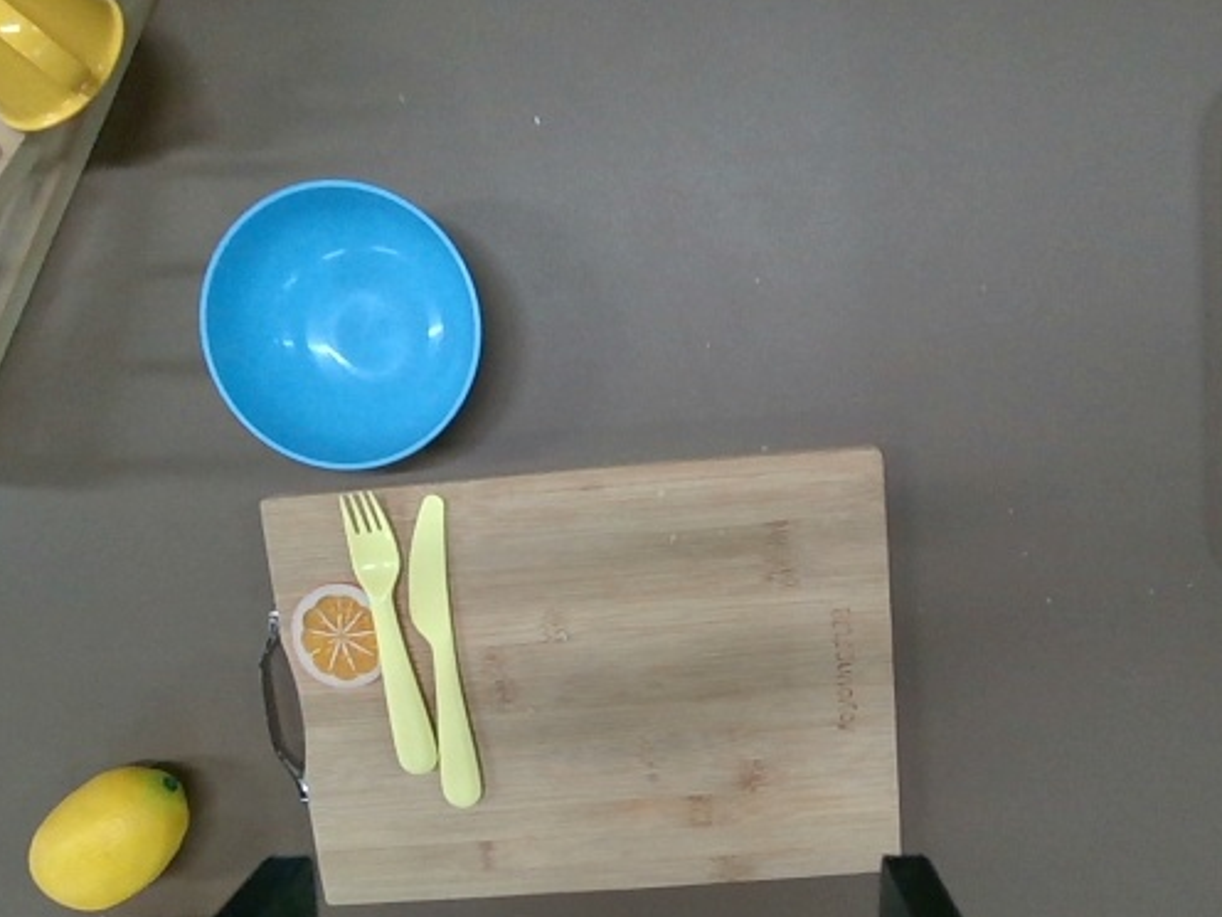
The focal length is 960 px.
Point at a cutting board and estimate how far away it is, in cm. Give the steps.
Pixel: (671, 627)
Endpoints: (303, 698), (890, 658)
Size in the image = √((890 - 303)² + (698 - 658)²) = 588 px
True size ≈ 32.0 cm
Distance = focal length × true size / size in the image = 960 × 32.0 / 588 = 52.2 cm
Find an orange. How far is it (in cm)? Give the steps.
Pixel: (333, 639)
Endpoints: (323, 585), (344, 687)
Size in the image = √((344 - 323)² + (687 - 585)²) = 104 px
True size ≈ 5.7 cm
Distance = focal length × true size / size in the image = 960 × 5.7 / 104 = 52.6 cm
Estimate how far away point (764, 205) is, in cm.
48.7
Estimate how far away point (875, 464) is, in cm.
49.2
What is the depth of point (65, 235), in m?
0.50
